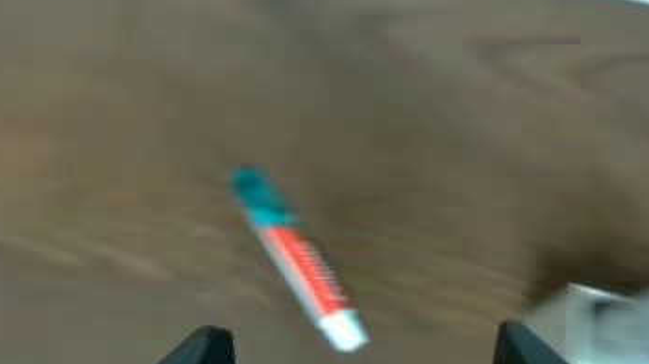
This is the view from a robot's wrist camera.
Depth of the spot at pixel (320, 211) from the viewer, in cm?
44.9 centimeters

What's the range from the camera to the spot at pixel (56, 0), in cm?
50.5 centimeters

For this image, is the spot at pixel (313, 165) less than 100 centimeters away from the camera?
yes

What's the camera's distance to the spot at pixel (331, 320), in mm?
413 millimeters

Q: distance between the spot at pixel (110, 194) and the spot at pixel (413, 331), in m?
0.236 meters

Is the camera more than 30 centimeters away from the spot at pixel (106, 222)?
yes

